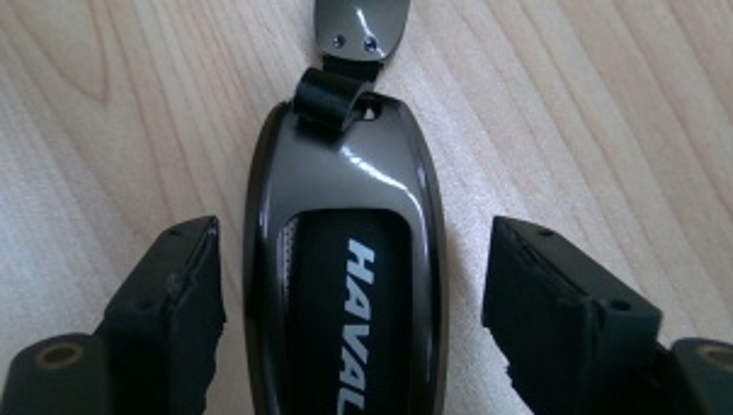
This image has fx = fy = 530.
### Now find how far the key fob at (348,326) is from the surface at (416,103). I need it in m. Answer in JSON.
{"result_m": 0.054}

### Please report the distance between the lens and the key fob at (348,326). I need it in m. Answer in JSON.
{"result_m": 0.104}

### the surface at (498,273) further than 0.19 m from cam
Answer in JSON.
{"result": false}

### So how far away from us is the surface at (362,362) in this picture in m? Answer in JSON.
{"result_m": 0.104}

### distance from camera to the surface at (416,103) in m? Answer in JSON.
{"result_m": 0.125}

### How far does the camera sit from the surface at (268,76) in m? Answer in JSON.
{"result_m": 0.122}

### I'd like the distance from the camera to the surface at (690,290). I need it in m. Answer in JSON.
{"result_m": 0.128}

